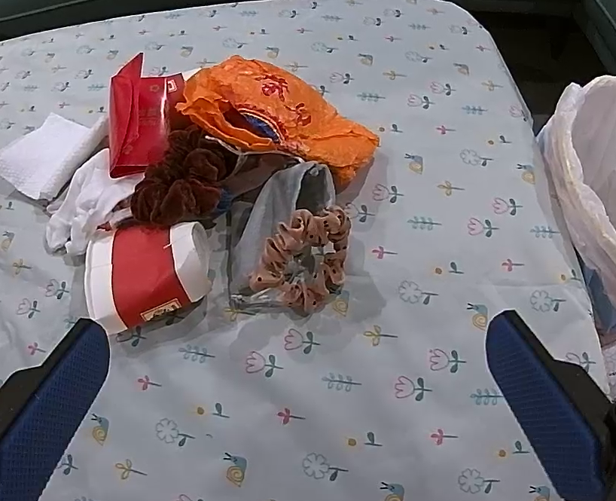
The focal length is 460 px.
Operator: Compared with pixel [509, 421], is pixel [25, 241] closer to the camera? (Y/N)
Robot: N
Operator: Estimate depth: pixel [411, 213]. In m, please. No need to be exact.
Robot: 0.34m
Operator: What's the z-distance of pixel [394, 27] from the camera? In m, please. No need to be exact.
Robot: 0.45m
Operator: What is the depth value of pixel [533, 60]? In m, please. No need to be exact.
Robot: 1.04m
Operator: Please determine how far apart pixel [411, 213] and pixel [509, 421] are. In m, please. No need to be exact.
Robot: 0.17m
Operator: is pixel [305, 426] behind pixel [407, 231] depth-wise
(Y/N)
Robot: N
